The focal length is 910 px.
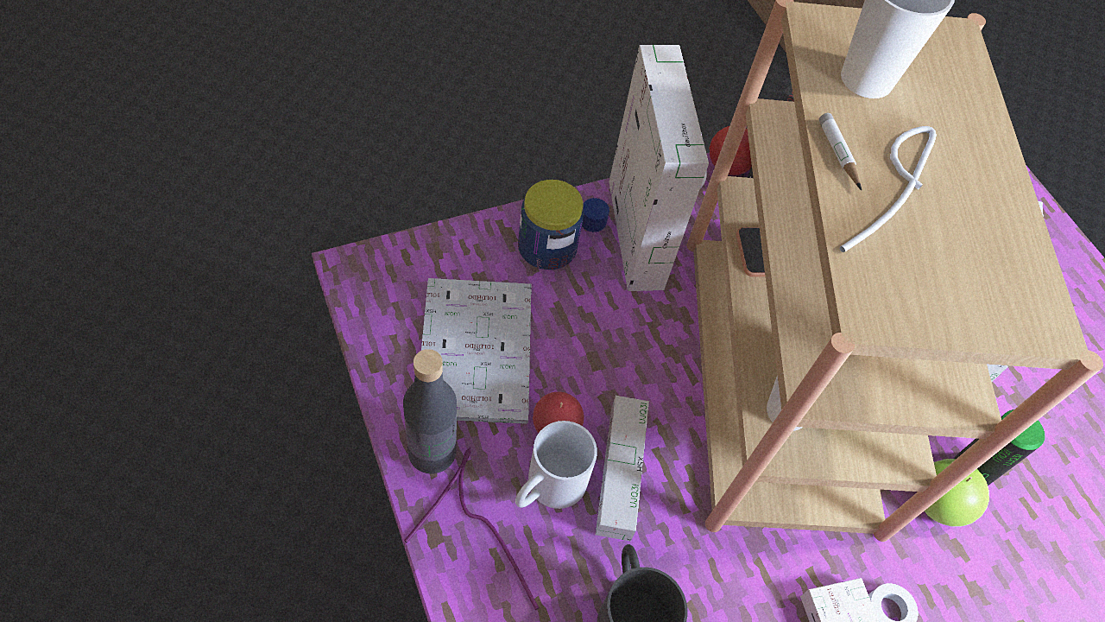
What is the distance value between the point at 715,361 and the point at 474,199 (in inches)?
42.84

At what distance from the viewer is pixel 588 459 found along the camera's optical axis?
110.3cm

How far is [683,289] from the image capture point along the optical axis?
4.292 feet

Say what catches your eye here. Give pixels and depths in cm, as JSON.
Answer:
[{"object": "mug", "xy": [560, 459], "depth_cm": 114.6}, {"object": "box", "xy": [656, 167], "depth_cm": 110.9}]

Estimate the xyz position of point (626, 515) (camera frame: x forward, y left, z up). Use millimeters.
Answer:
(1078, -88, -242)

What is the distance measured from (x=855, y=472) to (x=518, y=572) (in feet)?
1.31

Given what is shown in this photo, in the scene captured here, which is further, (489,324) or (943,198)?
(489,324)

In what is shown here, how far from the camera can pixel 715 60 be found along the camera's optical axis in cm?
252.1

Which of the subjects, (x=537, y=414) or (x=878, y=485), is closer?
(x=878, y=485)

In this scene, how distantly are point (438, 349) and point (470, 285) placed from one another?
0.364 feet

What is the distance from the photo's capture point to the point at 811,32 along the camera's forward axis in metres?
0.95

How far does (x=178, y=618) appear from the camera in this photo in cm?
161.2

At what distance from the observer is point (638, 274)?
1.26 metres

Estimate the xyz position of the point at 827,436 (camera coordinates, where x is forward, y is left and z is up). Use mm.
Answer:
(1022, -309, -141)

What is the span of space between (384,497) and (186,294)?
646 millimetres

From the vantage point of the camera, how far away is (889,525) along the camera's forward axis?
3.595 feet

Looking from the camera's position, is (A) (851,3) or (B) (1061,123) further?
(B) (1061,123)

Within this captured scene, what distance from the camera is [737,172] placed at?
4.605ft
